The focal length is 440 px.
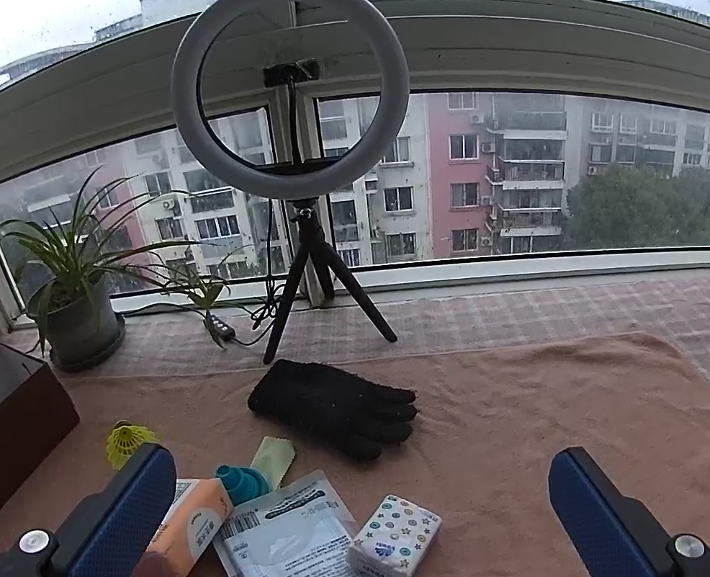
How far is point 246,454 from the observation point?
1.449 ft

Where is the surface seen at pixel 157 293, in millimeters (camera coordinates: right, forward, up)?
(-357, 748, -5)

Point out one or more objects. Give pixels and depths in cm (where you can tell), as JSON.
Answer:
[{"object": "peach towel", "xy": [539, 454], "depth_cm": 39.5}, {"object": "potted plant", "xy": [75, 302], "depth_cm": 56.4}, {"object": "yellow shuttlecock", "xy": [130, 443]}, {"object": "black glove", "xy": [338, 407], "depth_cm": 44.9}, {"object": "tripod", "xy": [291, 122], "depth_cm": 56.6}, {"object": "small patterned tissue pack", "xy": [395, 540], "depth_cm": 30.0}]

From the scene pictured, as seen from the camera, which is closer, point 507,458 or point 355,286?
point 507,458

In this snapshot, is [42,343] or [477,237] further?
[477,237]

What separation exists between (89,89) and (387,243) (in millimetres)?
529

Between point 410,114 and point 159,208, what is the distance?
0.42m

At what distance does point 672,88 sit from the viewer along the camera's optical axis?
0.50 meters

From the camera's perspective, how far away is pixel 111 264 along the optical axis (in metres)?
0.61

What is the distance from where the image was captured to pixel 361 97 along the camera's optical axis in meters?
0.60

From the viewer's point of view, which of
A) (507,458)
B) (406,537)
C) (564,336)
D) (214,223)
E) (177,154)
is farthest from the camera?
(214,223)

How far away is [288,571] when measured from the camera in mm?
299

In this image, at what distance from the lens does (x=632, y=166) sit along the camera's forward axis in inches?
25.11

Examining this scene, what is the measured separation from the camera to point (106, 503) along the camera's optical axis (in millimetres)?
78

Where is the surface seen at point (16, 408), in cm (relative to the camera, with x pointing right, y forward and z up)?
(-41.0, 40.8, -13.6)

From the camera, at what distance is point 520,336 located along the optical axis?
0.57 metres

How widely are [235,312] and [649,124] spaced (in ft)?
2.53

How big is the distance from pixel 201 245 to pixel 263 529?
0.50 metres
